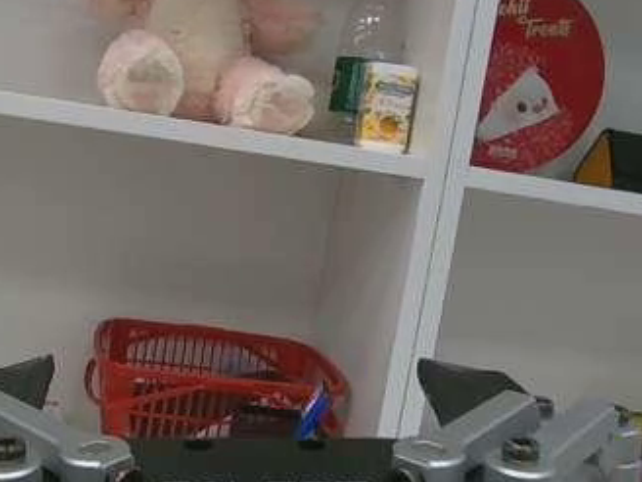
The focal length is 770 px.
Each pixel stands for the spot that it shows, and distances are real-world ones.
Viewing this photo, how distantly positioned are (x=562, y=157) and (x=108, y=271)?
55.1 cm

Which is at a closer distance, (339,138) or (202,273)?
(339,138)

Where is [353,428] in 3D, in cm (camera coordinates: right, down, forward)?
(2.8, 17.9, 76.2)

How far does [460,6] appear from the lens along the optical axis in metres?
0.658

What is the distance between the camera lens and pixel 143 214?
0.849 m

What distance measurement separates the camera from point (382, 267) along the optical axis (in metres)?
0.741

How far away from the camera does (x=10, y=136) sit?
795 mm

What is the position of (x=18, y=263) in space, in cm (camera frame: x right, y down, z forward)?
(-33.7, 2.6, 81.9)

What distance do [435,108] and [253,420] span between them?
0.311m

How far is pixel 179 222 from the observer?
33.90 inches

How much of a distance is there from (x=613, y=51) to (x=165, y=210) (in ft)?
1.862

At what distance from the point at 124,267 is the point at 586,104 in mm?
542

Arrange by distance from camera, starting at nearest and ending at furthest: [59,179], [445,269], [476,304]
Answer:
[445,269] → [59,179] → [476,304]

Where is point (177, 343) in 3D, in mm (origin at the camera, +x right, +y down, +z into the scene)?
(-166, 118, 873)

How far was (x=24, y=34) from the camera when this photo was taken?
78.3 centimetres

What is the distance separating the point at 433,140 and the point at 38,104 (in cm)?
33.2

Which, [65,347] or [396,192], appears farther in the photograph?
[65,347]

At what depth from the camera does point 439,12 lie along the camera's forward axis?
68.8 centimetres

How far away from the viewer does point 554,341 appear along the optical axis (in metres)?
1.013

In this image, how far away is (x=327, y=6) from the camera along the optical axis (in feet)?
2.836

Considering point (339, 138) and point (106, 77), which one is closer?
point (106, 77)

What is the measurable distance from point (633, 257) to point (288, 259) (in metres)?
0.438

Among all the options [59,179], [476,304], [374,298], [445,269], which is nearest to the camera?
[445,269]
